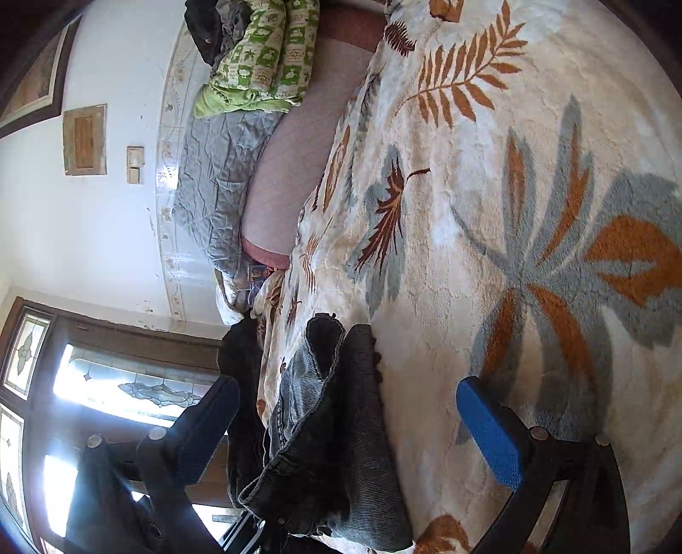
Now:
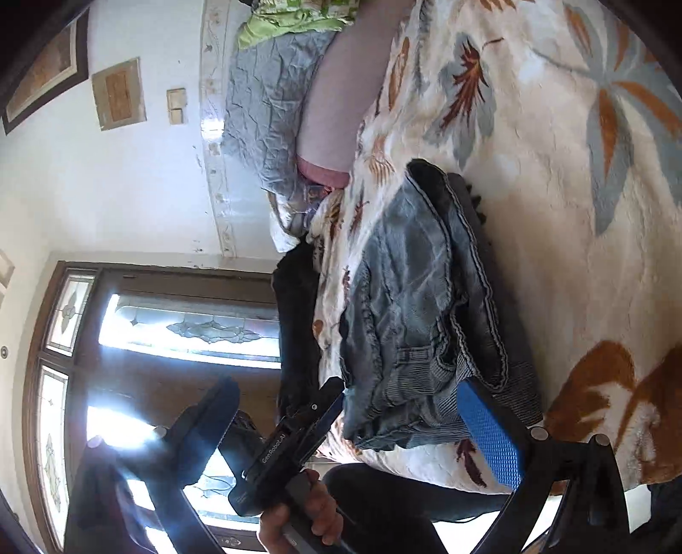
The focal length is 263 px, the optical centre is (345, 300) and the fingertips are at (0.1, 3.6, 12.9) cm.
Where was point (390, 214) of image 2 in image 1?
[297, 358]
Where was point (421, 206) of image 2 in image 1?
[311, 366]
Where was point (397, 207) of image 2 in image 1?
[301, 355]
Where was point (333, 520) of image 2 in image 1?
out of view
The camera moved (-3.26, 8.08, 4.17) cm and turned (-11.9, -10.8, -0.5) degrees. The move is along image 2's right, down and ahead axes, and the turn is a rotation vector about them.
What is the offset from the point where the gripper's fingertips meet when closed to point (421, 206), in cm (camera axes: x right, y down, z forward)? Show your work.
Match in image 1: (311, 366)
Lens distortion: too large to triangulate
Depth ≈ 17.7 cm
Right of the camera ≈ 5.5 cm
Down from the camera ≈ -6.9 cm
From the fingertips = (right, down, depth) - fingertips = (5.5, -6.9, 17.7) - (0.1, 3.6, 12.9) = (5.4, -10.5, 4.8) cm
Would closing now pinch that exact spot? no
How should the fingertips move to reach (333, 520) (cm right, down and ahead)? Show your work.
Match in image 1: out of view, so can't triangulate
Depth ≈ 20.1 cm
Right of the camera ≈ -1.3 cm
Down from the camera ≈ 22.6 cm
From the fingertips = (right, down, depth) - fingertips = (-1.3, 22.6, 20.1) - (0.1, 3.6, 12.9) = (-1.4, 19.0, 7.2) cm
Would closing now pinch that exact spot? no
